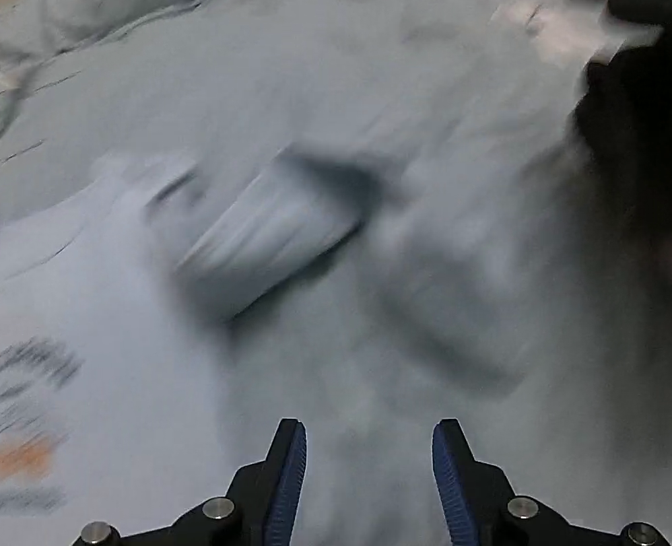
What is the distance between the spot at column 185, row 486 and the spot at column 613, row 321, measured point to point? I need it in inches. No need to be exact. 10 inches
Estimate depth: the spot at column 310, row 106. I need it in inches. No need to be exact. 13 inches
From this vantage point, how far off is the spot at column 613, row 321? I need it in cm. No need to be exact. 21 centimeters
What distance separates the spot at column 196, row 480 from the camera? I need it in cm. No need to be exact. 18 centimeters
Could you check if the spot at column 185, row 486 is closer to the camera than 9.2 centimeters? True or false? false
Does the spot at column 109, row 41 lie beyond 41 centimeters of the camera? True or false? true
